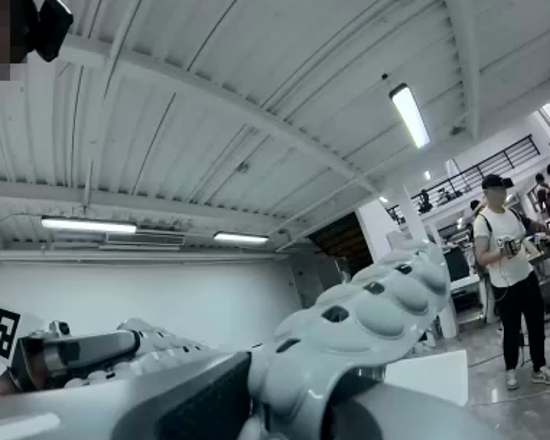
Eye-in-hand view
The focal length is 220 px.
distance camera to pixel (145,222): 3.11 metres
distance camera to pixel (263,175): 2.96 metres
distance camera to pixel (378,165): 3.16 metres
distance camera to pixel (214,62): 1.42 metres
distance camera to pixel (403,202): 3.54 metres
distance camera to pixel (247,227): 4.30 metres
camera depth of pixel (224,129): 2.06 metres
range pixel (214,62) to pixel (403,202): 3.49 metres
